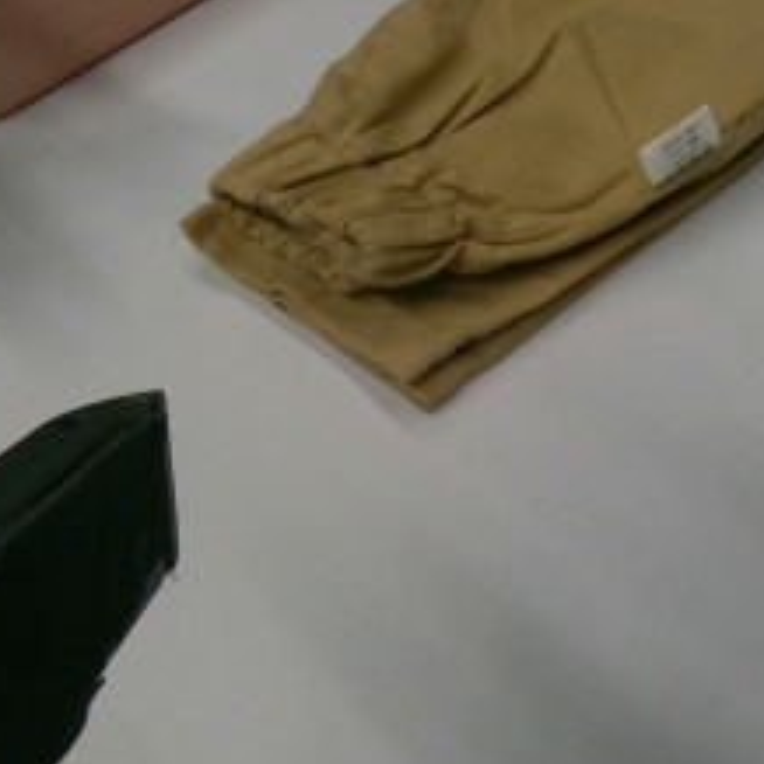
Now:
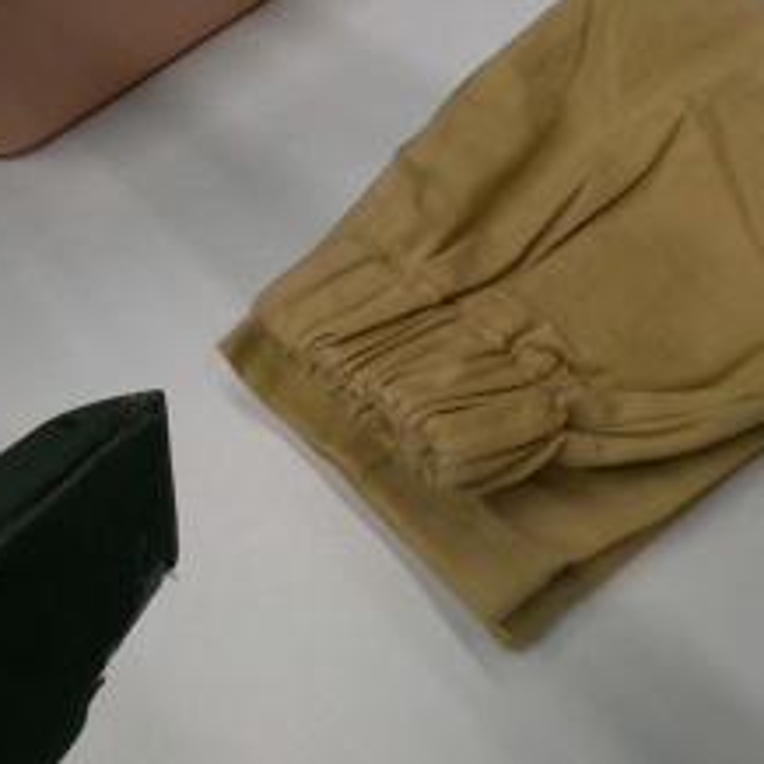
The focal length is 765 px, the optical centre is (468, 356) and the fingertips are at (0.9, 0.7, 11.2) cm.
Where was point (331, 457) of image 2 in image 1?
[278, 293]
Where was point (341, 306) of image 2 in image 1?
[283, 167]
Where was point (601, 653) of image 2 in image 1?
[501, 405]
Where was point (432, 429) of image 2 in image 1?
[355, 227]
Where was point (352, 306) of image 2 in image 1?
[292, 167]
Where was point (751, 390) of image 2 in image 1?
[611, 206]
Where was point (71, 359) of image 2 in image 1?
[47, 265]
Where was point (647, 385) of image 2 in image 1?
[529, 208]
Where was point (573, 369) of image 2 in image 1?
[470, 201]
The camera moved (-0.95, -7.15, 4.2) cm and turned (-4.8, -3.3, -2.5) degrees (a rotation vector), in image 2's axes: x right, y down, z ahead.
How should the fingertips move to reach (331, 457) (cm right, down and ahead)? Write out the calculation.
Same point in image 1: (278, 293)
Lens distortion: small
Without the rotation = (278, 293) rotated by (4.8, 3.3, 2.5) degrees = (327, 222)
Disparity in y = 222 - 457 = -235 px
Pixels from centre = 222 - 356 = -134 px
Depth = (focal length × move down - pixels from centre × move ahead) / disparity = (765 × (-7.15) - (-134) × 4.2) / (-235) = (-5469.75 - (-562.8)) / (-235) = -4906.95 / (-235) = 20.9 cm
Right of the camera = (x - centre x) × depth / focal length = (331 - 468) × 20.9 / 765 = -3.7 cm
Down from the camera = (y - centre y) × depth / focal length = (457 - 356) × 20.9 / 765 = 2.8 cm
Offset = (right, down, depth) - fingertips = (-3.7, 2.8, 20.9) - (0.9, 0.7, 11.2) = (-4.6, 2.1, 9.7) cm
Between the fingers? no
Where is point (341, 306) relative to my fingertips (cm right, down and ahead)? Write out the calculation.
Same point in image 1: (283, 167)
Lens distortion: small
Without the rotation = (283, 167) rotated by (4.8, 3.3, 2.5) degrees = (335, 93)
Disparity in y = 93 - 306 = -213 px
Pixels from centre = 93 - 356 = -263 px
Depth = (focal length × move down - pixels from centre × move ahead) / disparity = (765 × (-7.15) - (-263) × 4.2) / (-213) = (-5469.75 - (-1104.6)) / (-213) = -4365.15 / (-213) = 20.5 cm
Right of the camera = (x - centre x) × depth / focal length = (341 - 468) × 20.5 / 765 = -3.4 cm
Down from the camera = (y - centre y) × depth / focal length = (306 - 356) × 20.5 / 765 = -1.3 cm
Offset = (right, down, depth) - fingertips = (-3.4, -1.3, 20.5) - (0.9, 0.7, 11.2) = (-4.3, -2.0, 9.3) cm
Between the fingers? no
